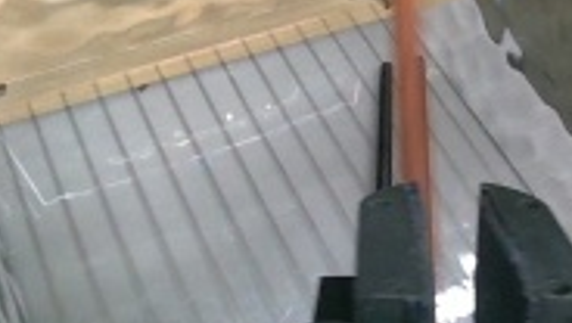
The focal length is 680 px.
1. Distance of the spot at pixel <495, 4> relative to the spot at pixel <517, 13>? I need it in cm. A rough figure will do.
1 cm
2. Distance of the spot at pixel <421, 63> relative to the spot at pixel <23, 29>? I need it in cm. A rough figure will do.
13 cm
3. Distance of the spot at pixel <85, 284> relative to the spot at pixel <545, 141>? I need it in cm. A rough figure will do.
14 cm
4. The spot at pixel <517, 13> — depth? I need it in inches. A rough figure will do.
8 in
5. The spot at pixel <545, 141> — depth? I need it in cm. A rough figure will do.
20 cm
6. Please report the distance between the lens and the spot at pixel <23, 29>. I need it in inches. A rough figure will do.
8 in
